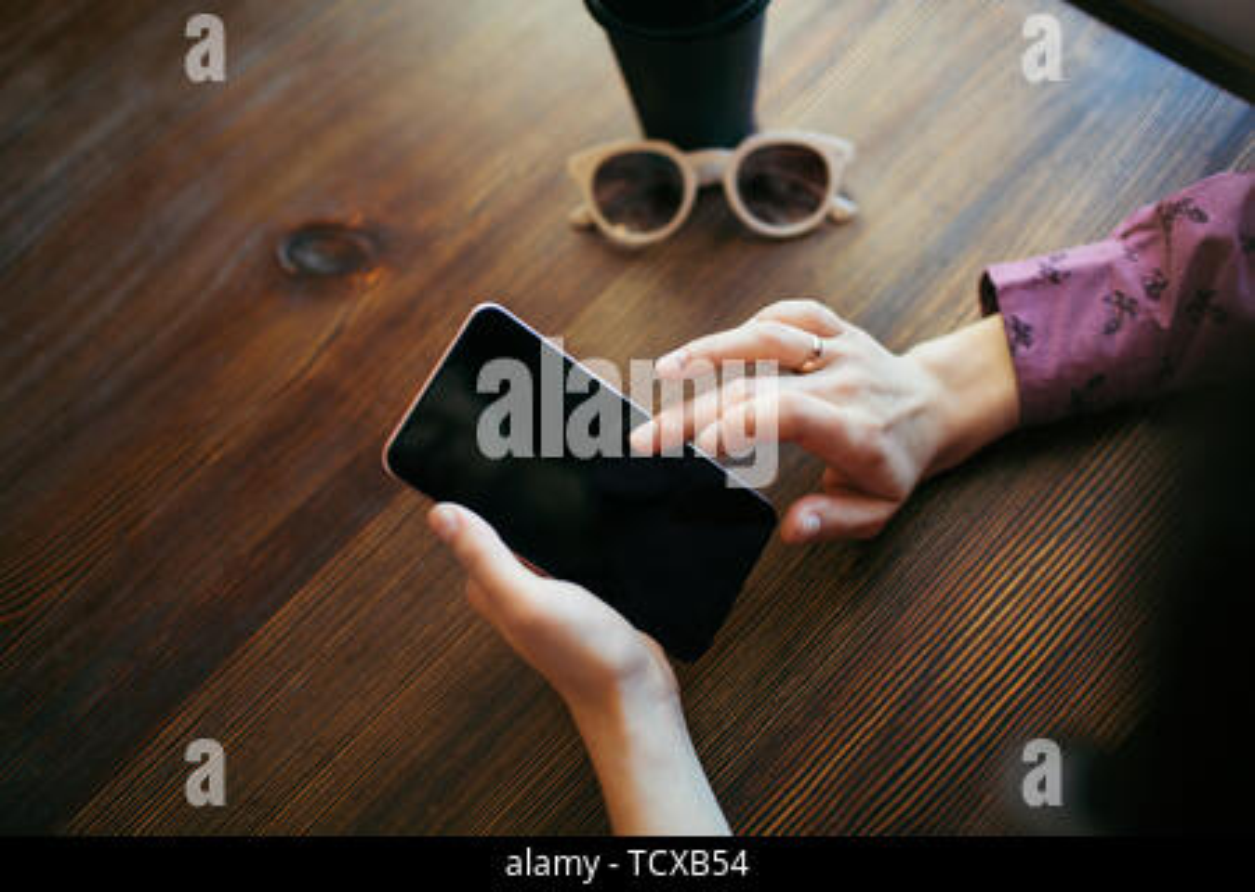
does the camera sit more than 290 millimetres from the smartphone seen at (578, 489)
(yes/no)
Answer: yes
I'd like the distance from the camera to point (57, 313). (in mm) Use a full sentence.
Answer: Point (57, 313) lies at roughly 460 millimetres from the camera.
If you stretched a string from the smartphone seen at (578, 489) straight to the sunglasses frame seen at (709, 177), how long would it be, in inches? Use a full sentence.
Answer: The vector from the smartphone seen at (578, 489) to the sunglasses frame seen at (709, 177) has a length of 6.8 inches.
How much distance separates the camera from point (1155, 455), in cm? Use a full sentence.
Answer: Point (1155, 455) lies at roughly 39.2 centimetres from the camera.
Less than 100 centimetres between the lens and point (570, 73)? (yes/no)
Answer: yes
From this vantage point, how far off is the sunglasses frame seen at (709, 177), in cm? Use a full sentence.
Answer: The depth of the sunglasses frame seen at (709, 177) is 44.5 centimetres.
